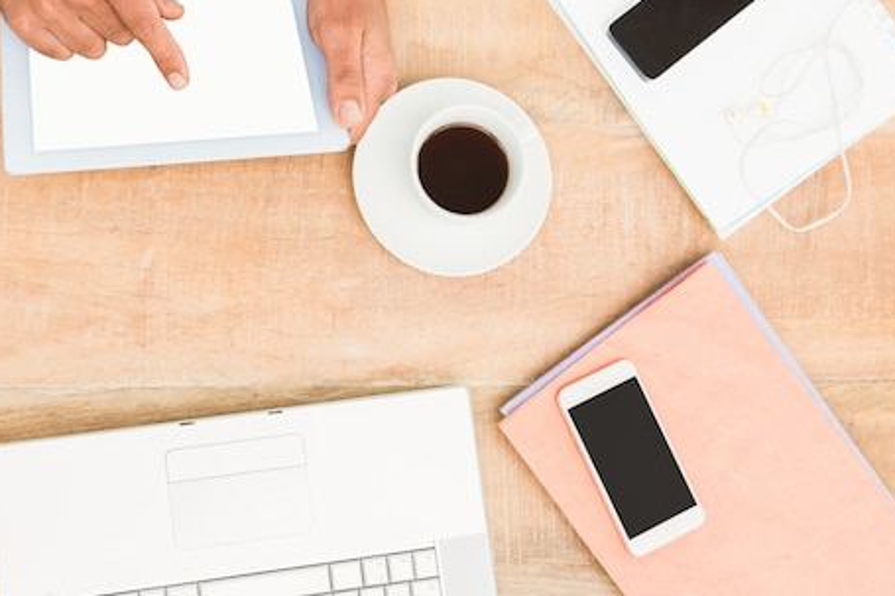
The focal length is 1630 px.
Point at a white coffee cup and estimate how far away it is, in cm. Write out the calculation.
Pixel: (469, 162)
Edge pixels: (412, 179), (537, 136)
Size in the image = √((537 - 412)² + (179 - 136)²) = 132 px
True size ≈ 9.0 cm
Depth = focal length · true size / size in the image = 1630 · 9.0 / 132 = 111.1 cm
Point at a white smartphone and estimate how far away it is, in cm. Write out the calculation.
Pixel: (630, 457)
Edge pixels: (593, 374), (669, 539)
Size in the image = √((669 - 593)² + (539 - 374)²) = 182 px
True size ≈ 12.6 cm
Depth = focal length · true size / size in the image = 1630 · 12.6 / 182 = 112.8 cm
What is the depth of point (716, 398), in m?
1.145
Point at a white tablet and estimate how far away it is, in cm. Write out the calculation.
Pixel: (189, 120)
Edge pixels: (4, 124), (319, 58)
Size in the image = √((319 - 4)² + (124 - 58)²) = 322 px
True size ≈ 22.0 cm
Depth = focal length · true size / size in the image = 1630 · 22.0 / 322 = 111.4 cm
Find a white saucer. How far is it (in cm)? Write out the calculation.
Pixel: (416, 209)
Edge pixels: (376, 117), (516, 254)
Size in the image = √((516 - 376)² + (254 - 117)²) = 196 px
True size ≈ 13.6 cm
Depth = focal length · true size / size in the image = 1630 · 13.6 / 196 = 113.1 cm
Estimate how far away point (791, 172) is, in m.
1.159
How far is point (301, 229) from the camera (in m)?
1.148
